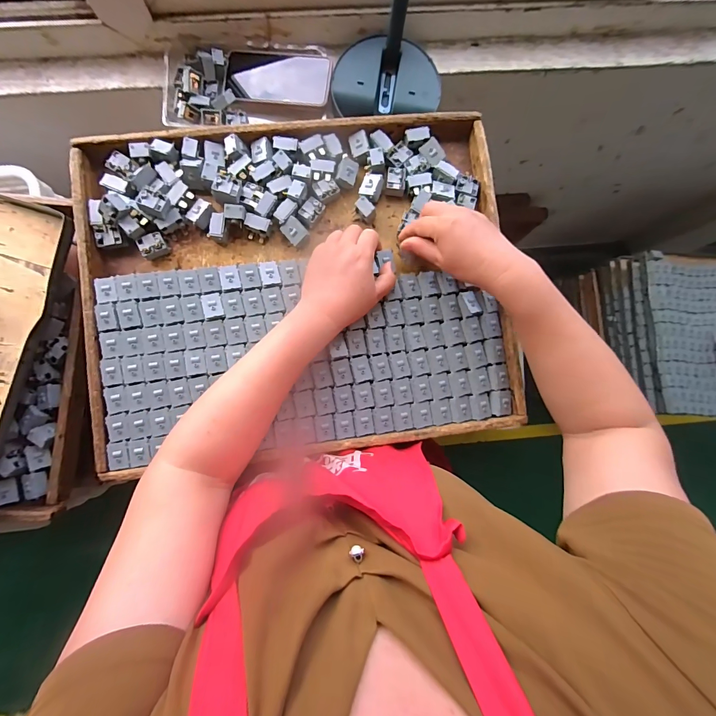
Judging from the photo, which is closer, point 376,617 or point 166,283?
point 376,617

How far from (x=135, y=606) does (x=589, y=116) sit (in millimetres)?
979

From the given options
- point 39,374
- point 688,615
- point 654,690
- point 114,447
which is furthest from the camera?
point 39,374

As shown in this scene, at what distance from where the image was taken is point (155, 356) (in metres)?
0.403

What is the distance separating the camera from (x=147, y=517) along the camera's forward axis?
26.5cm

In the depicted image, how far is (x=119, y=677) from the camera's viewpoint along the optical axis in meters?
0.180

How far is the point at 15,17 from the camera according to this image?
0.483m

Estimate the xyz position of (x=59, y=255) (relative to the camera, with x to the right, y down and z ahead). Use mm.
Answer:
(-355, -122, 411)

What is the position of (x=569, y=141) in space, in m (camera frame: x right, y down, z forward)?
(0.456, -0.467, 0.761)

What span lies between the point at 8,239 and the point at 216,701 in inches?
20.87

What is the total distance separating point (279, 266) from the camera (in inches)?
16.43

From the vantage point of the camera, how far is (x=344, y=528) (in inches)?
10.41

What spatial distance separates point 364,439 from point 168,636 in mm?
245

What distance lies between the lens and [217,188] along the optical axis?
40.2 centimetres

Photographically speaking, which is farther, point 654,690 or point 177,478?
point 177,478

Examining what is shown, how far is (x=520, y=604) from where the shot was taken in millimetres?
208

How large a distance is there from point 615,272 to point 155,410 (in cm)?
117.1

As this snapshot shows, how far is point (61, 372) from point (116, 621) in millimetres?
371

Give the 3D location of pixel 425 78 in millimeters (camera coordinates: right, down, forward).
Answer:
(100, -415, 521)

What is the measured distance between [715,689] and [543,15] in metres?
0.765

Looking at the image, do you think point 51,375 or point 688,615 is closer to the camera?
point 688,615

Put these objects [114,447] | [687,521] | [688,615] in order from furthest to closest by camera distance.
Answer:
[114,447], [687,521], [688,615]

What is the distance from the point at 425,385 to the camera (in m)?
0.420
